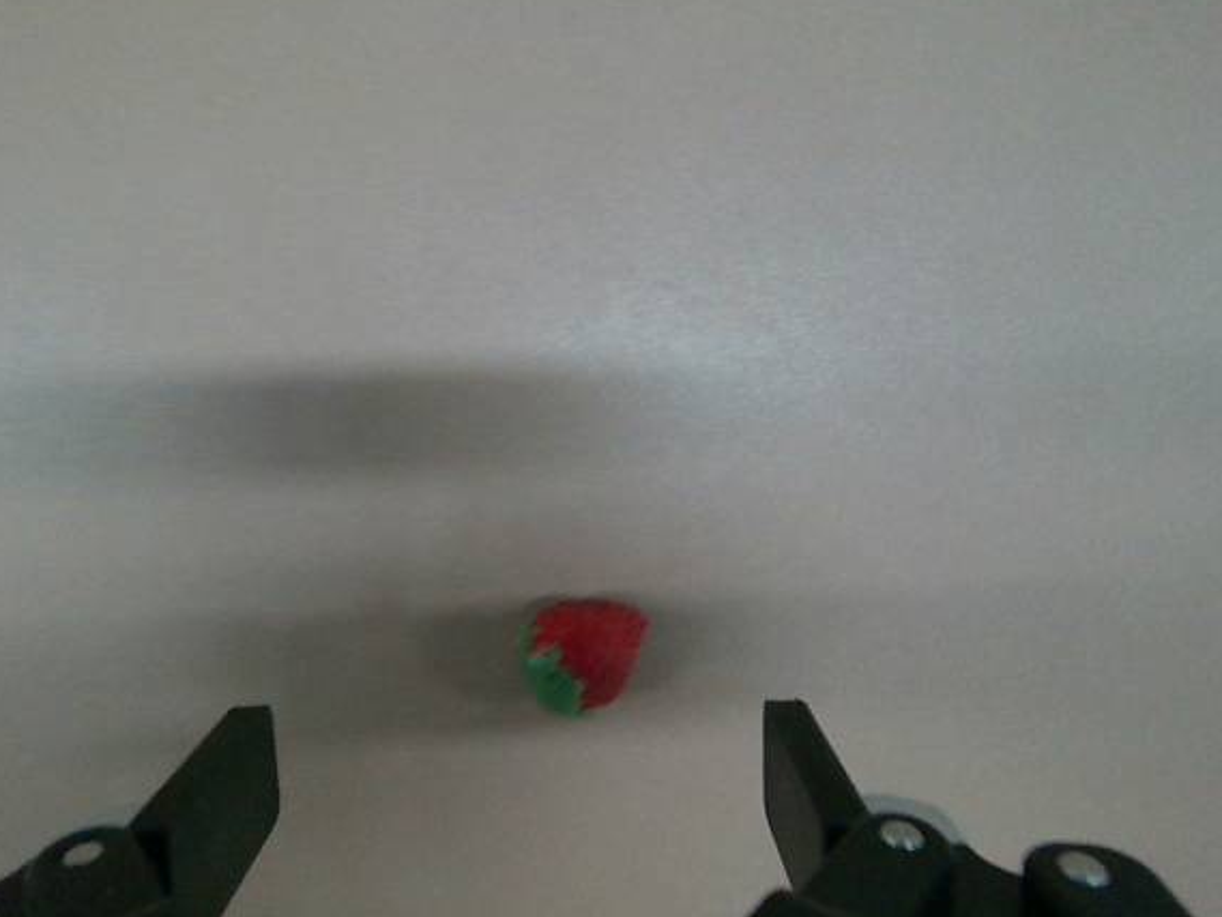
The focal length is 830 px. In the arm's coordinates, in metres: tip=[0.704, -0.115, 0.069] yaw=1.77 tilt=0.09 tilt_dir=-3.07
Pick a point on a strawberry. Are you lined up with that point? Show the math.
Strawberry: pixel (587, 656)
Where the gripper would land: (531, 643)
Offset right in the picture ≈ 0.015 m
Offset up in the picture ≈ -0.003 m
Picture right, in the arm's axes = (cos(yaw), sin(yaw)) = (cos(1.77), sin(1.77)) = (-0.198, 0.980)
Picture up, in the arm's axes = (-sin(yaw), cos(yaw)) = (-0.980, -0.198)
Move = offset right × picture right + offset up × picture up = 0.015 × (-0.198, 0.980) + (-0.003) × (-0.980, -0.198) = (0.000, 0.015) m
Target = tip + move = (0.704, -0.115) + (0.000, 0.015) = (0.704, -0.100) m
Distance to move = √(0.000² + 0.015²) = 0.015 m
Lined up (within 0.02 m)? 0.015 < 0.02, so yes
